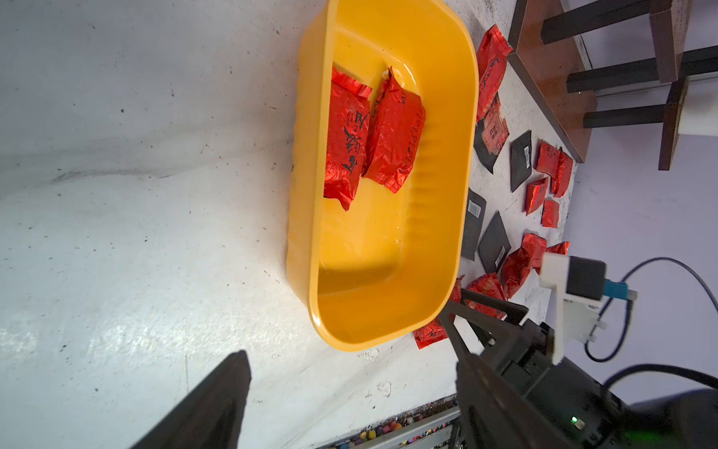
distance from point (70, 380) to point (77, 57) (cm) ... 16
camera proximity point (323, 67) vs point (155, 422) ... point (323, 67)
point (95, 346) distance from lens (cm) ... 15
lens-to-point (266, 82) distance (cm) ... 19
camera range to point (70, 380) (cm) ... 15
camera-to-point (174, 413) distance (cm) ... 7
sensor-to-point (77, 57) distance (cm) ... 13
